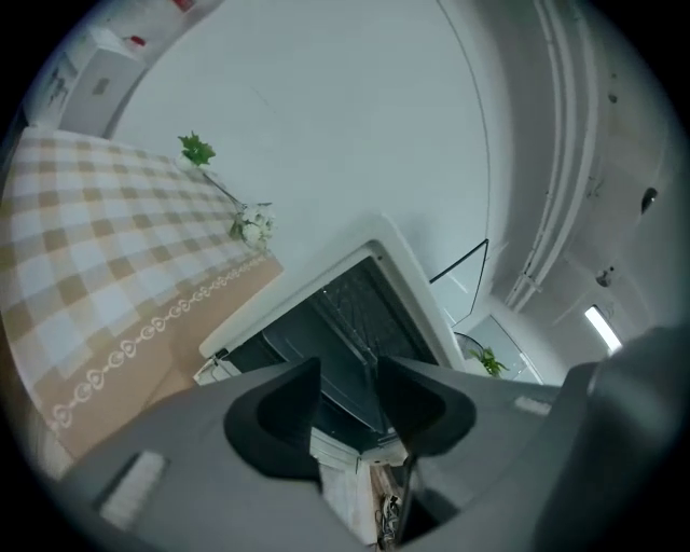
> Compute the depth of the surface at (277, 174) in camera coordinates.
0.554 metres
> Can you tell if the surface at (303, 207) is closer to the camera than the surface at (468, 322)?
yes
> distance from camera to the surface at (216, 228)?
0.319 metres
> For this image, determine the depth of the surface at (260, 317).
0.130 metres
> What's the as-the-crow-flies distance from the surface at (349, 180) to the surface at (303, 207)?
0.239 metres
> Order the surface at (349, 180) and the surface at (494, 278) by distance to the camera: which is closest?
the surface at (349, 180)
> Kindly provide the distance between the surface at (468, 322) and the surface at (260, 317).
3.106 metres
